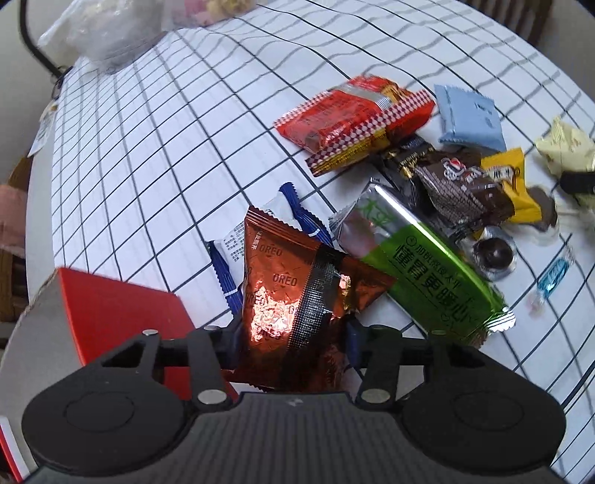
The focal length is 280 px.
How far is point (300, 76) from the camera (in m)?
0.238
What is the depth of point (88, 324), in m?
0.101
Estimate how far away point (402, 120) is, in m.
0.147
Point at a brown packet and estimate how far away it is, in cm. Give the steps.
Position in the image: (300, 285)
Edges: (251, 384), (322, 243)
Apparent size = sqrt((322 - 251)^2 + (384 - 243)^2) = 158 px
Actual size: about 7.4 cm
Depth = focal length * actual size / apparent size = 280 * 7.4 / 158 = 13.1 cm
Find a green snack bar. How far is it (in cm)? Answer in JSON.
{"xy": [437, 288], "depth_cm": 13.6}
